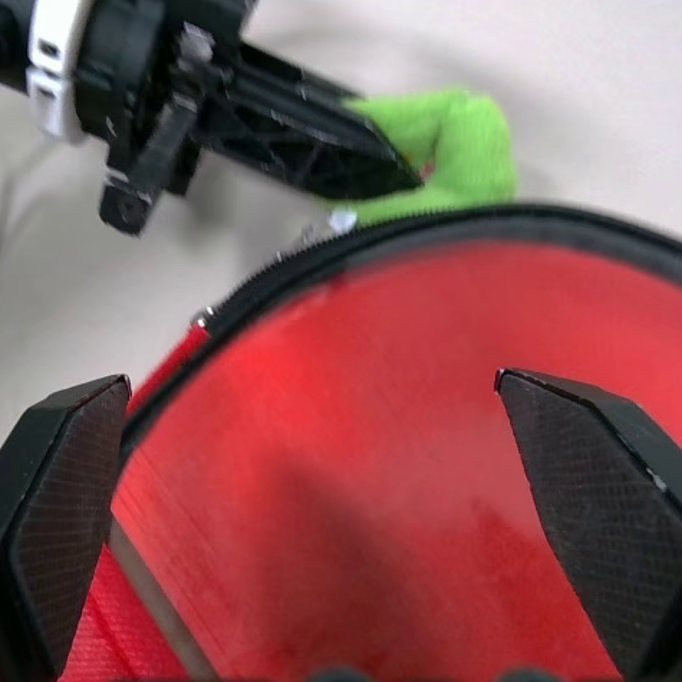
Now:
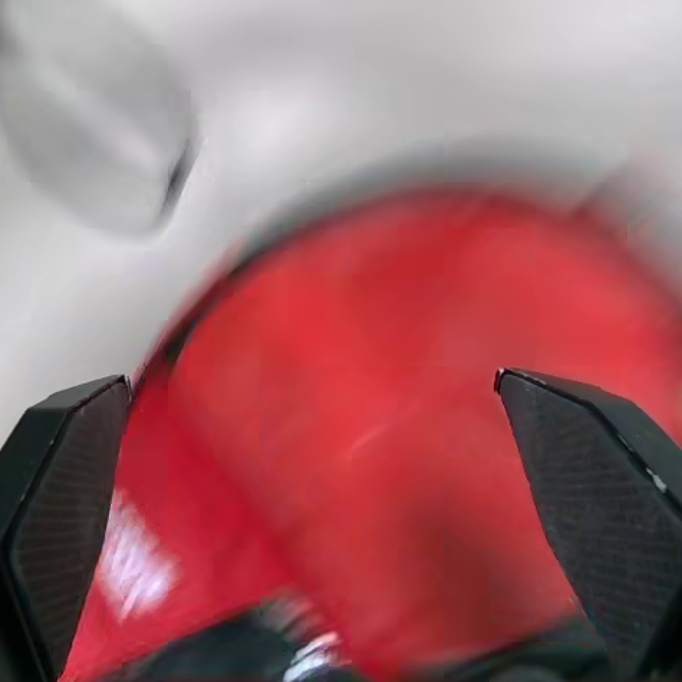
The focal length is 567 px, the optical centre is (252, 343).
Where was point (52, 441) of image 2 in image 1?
on the gripper
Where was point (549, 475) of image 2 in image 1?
on the gripper
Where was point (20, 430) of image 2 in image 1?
on the gripper
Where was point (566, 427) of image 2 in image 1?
on the gripper
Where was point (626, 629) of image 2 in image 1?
on the gripper
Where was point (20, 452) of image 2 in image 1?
on the gripper
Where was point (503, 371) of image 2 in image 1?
on the gripper
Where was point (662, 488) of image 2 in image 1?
on the gripper
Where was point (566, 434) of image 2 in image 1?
on the gripper
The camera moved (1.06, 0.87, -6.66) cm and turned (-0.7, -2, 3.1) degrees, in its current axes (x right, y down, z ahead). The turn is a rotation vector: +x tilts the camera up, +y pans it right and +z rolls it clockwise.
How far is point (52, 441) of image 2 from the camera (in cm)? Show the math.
Match in image 1: it moves with the camera, so can't triangulate
Depth ≈ 7.1 cm
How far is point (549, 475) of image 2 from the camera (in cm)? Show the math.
Match in image 1: it moves with the camera, so can't triangulate
Depth ≈ 8.8 cm
